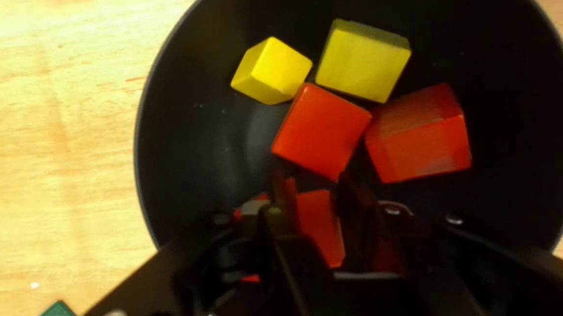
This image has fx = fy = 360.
how wide is the squarish red block at (322,130), more than 7 centimetres? Return JSON.
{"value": false}
So how far away from us is the chunkier red block at (419,135) in this picture (cm)? Return JSON.
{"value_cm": 15.7}
Width of the duller yellow block at (363,59) please. I need it in cm. Return JSON.
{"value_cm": 3.7}
